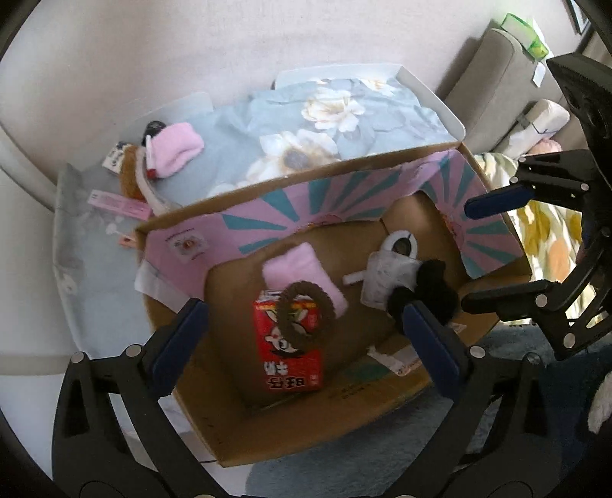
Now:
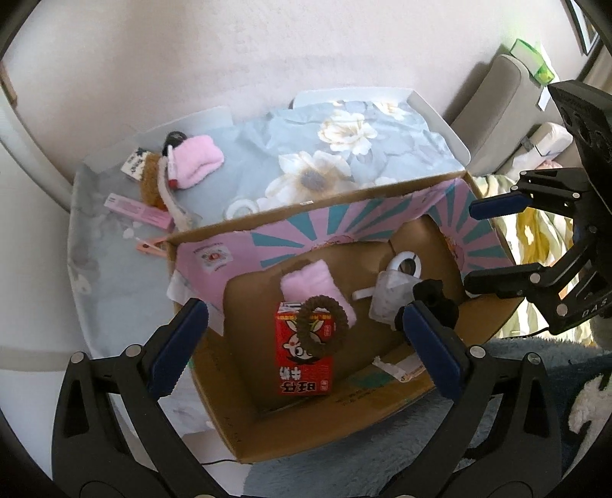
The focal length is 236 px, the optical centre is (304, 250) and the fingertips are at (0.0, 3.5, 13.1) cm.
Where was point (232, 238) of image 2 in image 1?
[204, 222]
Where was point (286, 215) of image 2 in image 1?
[259, 193]
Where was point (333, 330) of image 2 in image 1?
[319, 319]
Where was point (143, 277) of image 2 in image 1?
[126, 272]
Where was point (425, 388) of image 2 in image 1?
[424, 383]
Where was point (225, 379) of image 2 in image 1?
[205, 375]
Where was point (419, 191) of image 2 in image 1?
[409, 162]
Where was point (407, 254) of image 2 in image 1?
[401, 233]
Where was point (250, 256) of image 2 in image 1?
[227, 242]
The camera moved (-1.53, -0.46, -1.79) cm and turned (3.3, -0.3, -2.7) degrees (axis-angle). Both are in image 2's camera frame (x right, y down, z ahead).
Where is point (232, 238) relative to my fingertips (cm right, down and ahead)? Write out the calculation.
In image 1: (204, 222)
Lens distortion: too large to triangulate
Depth ~ 19.4 cm
Right of the camera ~ -6.1 cm
Down from the camera ~ -1.0 cm
Offset = (right, down, depth) - fingertips = (-6.1, -1.0, 19.4) - (0.0, 3.5, 13.1) = (-6.1, -4.5, 6.3) cm
Between the fingers? no
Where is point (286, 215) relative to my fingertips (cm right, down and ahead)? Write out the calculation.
In image 1: (259, 193)
Lens distortion: small
Corrected for the turn = (259, 193) rotated by (-3.3, 0.3, 2.7) degrees = (263, 205)
Parallax in x = 263 - 286 = -23 px
Pixels from centre = 263 - 304 = -41 px
Depth = (focal length * move right - pixels from centre * move ahead) / parallax = (236 * (-1.53) - (-41) * (-1.79)) / (-23) = (-361.08 - 73.39) / (-23) = -434.47 / (-23) = 18.9 cm
Right of the camera = (x - centre x) * depth / focal length = (286 - 304) * 18.9 / 236 = -1.4 cm
Down from the camera = (y - centre y) * depth / focal length = (215 - 250) * 18.9 / 236 = -2.8 cm
Offset = (right, down, depth) - fingertips = (-1.4, -2.8, 18.9) - (0.0, 3.5, 13.1) = (-1.4, -6.3, 5.8) cm
Between the fingers? no
